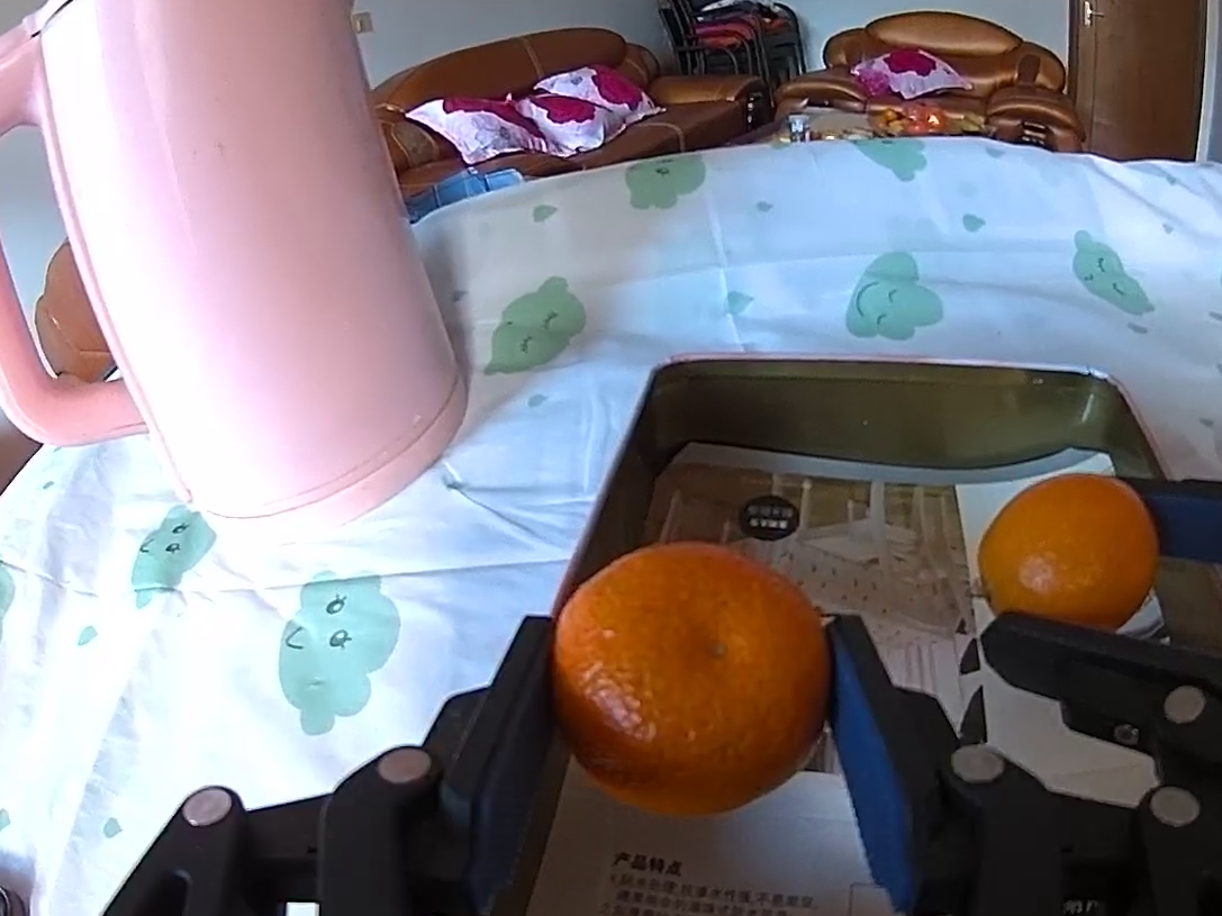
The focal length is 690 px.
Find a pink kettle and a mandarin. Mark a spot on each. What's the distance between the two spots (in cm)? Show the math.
Pink kettle: at (189, 79), depth ~ 14.5 cm
Mandarin: at (688, 652), depth ~ 9.8 cm
Offset in the image plane ~ 21.3 cm
Depth offset = 14.5 - 9.8 = 4.7 cm
Distance = sqrt(offset in the image plane**2 + depth offset**2) = sqrt(21.3**2 + 4.7**2) = 21.8 cm
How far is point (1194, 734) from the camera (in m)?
0.075
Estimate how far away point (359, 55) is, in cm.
20.6
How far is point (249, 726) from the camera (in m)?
0.162
